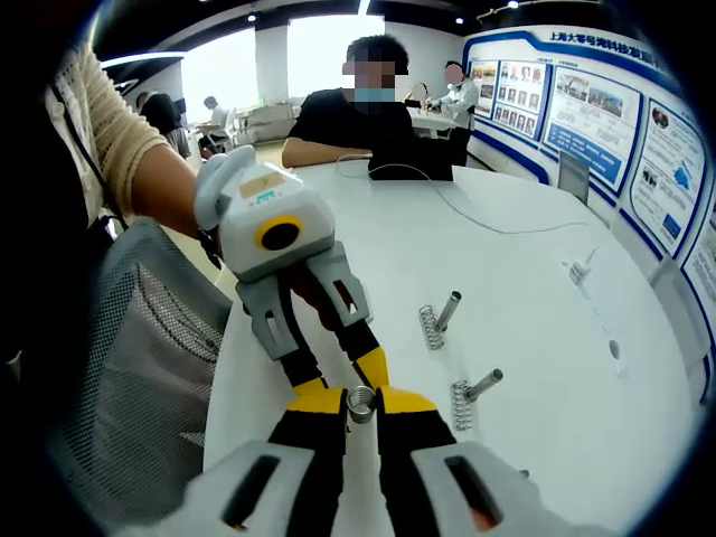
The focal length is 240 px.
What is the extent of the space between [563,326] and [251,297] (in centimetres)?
39.6

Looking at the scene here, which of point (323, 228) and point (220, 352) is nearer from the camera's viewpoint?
point (323, 228)

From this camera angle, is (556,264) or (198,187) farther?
(556,264)

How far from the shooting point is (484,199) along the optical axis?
0.506m

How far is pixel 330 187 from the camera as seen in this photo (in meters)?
0.510

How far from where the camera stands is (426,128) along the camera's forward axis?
169.7 centimetres

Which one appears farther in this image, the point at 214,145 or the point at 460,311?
the point at 214,145

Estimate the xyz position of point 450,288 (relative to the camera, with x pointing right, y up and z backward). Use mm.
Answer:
(118, -15, -302)

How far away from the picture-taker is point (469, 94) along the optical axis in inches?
61.25

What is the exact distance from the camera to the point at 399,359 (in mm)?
230

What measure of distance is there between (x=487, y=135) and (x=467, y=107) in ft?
4.974

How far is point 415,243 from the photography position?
368 millimetres

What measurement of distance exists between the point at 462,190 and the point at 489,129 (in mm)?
3337

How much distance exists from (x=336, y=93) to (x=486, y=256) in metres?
0.720

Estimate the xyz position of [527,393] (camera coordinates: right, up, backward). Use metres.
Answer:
(0.185, -0.131, -0.192)

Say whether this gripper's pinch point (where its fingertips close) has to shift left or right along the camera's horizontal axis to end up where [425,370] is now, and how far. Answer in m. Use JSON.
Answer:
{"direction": "right", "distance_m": 0.060}

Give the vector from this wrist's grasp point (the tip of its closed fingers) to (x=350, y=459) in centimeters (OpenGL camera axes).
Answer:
(-1.4, -9.6, -3.3)

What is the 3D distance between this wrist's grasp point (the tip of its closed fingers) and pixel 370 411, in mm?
16

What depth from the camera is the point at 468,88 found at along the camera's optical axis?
1532 millimetres

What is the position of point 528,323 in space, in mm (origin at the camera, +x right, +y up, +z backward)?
(225, -64, -258)

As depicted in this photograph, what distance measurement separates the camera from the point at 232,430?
0.165 metres

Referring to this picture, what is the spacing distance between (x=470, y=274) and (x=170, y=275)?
15.44 inches

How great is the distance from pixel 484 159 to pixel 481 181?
3185 millimetres

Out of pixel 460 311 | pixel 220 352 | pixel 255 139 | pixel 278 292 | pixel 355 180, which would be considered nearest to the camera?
pixel 278 292

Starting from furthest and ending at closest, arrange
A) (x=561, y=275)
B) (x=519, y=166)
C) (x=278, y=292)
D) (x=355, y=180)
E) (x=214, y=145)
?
(x=214, y=145) → (x=519, y=166) → (x=355, y=180) → (x=561, y=275) → (x=278, y=292)

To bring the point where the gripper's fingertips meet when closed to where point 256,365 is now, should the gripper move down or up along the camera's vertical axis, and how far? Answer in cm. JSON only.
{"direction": "down", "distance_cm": 3.1}

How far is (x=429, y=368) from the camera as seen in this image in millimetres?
223
